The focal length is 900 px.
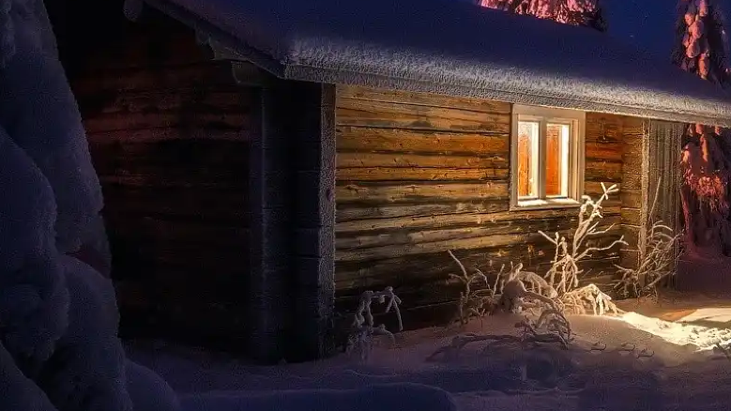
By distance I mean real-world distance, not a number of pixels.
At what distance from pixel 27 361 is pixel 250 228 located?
18.0 feet

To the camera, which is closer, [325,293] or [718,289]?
[325,293]

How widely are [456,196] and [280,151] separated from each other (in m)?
2.38

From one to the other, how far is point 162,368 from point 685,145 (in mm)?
17590

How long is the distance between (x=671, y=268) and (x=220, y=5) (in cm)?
812

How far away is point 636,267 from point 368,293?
16.9 feet

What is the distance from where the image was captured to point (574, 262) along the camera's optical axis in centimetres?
1131

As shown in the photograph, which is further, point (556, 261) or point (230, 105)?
point (556, 261)

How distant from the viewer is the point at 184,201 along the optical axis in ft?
33.1

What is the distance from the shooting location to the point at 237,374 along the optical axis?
29.0ft

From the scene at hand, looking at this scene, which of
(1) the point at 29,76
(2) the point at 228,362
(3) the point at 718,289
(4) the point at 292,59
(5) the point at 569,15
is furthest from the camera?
(5) the point at 569,15

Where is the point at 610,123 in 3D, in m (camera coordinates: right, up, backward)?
(3.54, 1.17, -12.70)

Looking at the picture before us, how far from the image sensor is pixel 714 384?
23.6ft

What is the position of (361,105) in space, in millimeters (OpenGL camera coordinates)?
(-9, 1041, -9532)

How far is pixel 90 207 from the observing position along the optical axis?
3818 millimetres

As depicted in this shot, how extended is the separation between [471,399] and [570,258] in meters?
4.73

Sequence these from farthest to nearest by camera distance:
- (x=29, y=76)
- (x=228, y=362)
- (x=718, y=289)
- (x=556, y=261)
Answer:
1. (x=718, y=289)
2. (x=556, y=261)
3. (x=228, y=362)
4. (x=29, y=76)

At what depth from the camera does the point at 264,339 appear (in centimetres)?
915

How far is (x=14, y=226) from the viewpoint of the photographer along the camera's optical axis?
3.31m

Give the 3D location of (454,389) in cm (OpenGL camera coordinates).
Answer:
(74, -146, -743)

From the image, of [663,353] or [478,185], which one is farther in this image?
[478,185]

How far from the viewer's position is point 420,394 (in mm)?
4784

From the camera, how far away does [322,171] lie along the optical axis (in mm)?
9047
